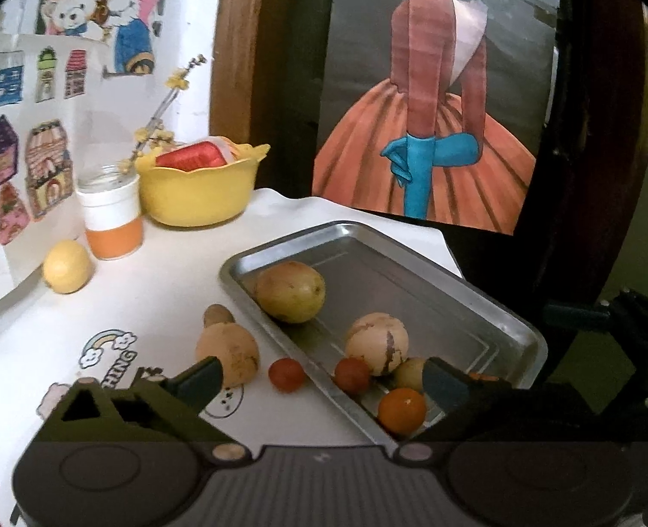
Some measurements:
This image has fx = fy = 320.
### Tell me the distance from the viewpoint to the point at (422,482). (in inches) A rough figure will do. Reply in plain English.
The point at (422,482) is at a depth of 2 inches.

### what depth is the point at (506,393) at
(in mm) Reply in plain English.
Along the camera's viewing axis, the point at (506,393) is 80 millimetres out.

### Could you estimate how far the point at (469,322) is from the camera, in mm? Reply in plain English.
The range from the camera to the point at (469,322) is 284 millimetres.

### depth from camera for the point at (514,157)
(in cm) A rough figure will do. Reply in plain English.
The camera sees the point at (514,157) at a depth of 70 centimetres.

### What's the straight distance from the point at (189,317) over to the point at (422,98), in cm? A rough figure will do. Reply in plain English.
In the real scene, the point at (189,317) and the point at (422,98) are separated by 69 centimetres, point to point.

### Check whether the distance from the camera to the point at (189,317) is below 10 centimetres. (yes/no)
No

